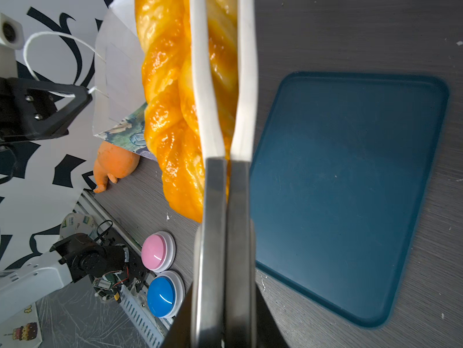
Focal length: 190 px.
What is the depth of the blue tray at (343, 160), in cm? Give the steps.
Real size ≈ 38.0 cm
Edge pixels: (306, 296), (366, 74)
Apparent size = √((366 − 306)² + (296 − 74)²) = 230 px
Distance = focal length × real size / apparent size = 190 × 38.0 / 230 = 31.4 cm
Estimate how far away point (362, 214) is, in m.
0.309
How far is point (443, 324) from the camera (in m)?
0.251
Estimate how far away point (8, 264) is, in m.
0.598
